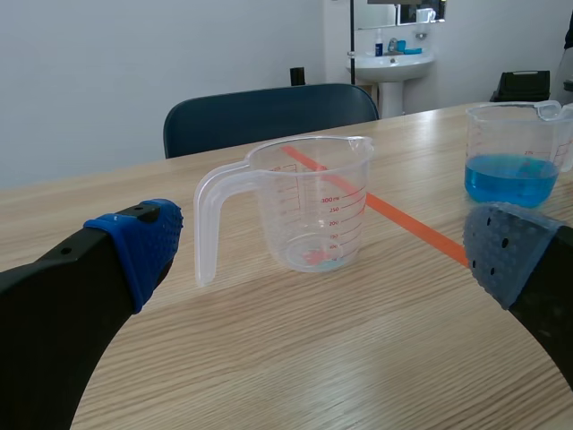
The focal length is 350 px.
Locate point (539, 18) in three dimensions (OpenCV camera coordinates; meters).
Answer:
(1.517, -1.233, 2.118)

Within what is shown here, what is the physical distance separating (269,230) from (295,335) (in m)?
0.082

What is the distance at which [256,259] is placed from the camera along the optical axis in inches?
11.68

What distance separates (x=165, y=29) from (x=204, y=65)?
0.241 metres

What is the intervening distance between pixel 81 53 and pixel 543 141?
156.8cm

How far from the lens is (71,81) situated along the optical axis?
1345 millimetres

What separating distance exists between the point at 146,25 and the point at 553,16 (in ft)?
7.584

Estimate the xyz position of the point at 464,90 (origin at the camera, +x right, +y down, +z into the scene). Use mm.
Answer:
(1196, -900, 2389)

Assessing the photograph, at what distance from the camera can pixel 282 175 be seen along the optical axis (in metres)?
0.219

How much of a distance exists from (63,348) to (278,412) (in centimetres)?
12.8

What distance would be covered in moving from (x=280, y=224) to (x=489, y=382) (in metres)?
0.152

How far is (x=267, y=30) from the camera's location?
1.983m

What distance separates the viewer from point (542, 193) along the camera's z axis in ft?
1.054

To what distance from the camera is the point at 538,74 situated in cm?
209.1

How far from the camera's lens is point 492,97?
2310mm

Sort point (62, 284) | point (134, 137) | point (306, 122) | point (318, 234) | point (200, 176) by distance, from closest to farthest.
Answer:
point (62, 284)
point (318, 234)
point (200, 176)
point (306, 122)
point (134, 137)

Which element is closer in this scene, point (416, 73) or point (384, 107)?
point (416, 73)

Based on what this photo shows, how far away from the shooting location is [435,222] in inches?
12.91

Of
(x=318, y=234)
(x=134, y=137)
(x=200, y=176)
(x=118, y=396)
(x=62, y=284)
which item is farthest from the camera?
(x=134, y=137)

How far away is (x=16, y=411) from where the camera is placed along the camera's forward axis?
0.204 feet

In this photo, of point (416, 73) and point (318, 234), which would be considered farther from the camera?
point (416, 73)

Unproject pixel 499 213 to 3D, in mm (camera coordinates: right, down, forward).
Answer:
(54, -2, 90)

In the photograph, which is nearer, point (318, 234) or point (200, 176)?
point (318, 234)
